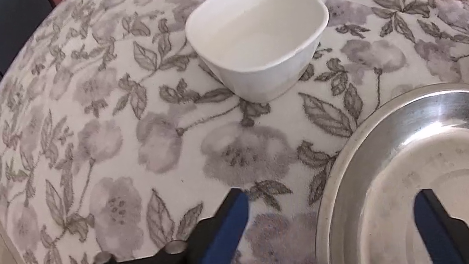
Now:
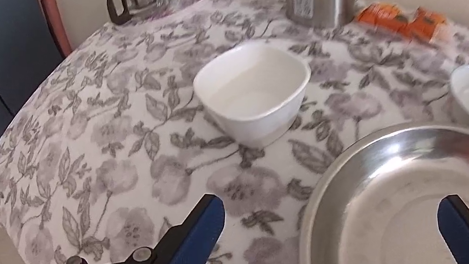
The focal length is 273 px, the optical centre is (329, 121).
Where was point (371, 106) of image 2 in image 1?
[394, 58]
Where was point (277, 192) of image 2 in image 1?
[284, 158]
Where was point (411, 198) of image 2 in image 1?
[442, 172]
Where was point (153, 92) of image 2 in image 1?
[142, 38]
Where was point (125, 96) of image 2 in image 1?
[111, 46]
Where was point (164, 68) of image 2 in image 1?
[155, 11]
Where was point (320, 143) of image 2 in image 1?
[336, 99]
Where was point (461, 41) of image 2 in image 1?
out of view
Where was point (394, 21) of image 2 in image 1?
out of view
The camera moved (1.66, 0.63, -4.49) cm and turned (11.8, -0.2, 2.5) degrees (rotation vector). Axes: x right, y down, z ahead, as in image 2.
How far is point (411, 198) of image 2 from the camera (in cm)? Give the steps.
In image 1: (442, 172)
Lens distortion: too large to triangulate
Estimated depth ≈ 22.5 cm
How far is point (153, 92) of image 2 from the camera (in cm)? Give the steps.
In image 1: (142, 38)
Lens distortion: too large to triangulate
Estimated depth ≈ 32.1 cm
